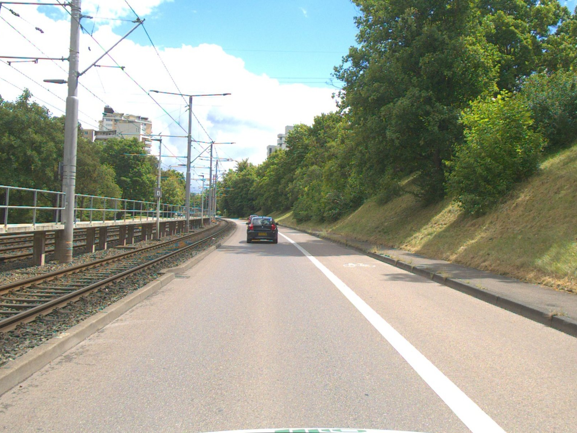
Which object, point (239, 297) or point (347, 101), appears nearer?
point (239, 297)

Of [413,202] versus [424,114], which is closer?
[424,114]

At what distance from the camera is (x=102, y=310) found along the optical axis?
8919 millimetres

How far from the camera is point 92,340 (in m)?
7.12

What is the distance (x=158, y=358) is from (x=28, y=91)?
43525 mm

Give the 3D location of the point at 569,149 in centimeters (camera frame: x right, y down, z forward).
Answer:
(1215, -278, 2512)

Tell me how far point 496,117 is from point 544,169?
96.6 inches

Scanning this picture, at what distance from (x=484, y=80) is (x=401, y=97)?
410cm

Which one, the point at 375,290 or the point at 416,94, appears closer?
the point at 375,290

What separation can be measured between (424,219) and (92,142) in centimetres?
4204

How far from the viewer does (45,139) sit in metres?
43.9

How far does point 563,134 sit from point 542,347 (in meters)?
22.3

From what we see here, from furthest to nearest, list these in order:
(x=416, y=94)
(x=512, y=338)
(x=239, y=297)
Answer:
(x=416, y=94), (x=239, y=297), (x=512, y=338)

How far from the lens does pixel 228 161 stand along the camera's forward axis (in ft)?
157

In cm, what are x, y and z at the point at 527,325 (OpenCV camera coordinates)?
(340, 148, 829)

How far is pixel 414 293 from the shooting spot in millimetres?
11727

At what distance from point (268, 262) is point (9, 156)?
31.7 metres

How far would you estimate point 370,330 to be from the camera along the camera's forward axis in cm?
790

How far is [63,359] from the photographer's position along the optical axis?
6.07m

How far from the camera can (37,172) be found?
1813 inches

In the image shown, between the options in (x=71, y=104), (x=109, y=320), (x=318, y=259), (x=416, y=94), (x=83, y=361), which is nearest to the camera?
(x=83, y=361)

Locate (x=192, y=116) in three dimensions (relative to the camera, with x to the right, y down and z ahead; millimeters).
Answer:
(-7862, -7772, 47547)

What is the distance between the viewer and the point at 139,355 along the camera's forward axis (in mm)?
6397
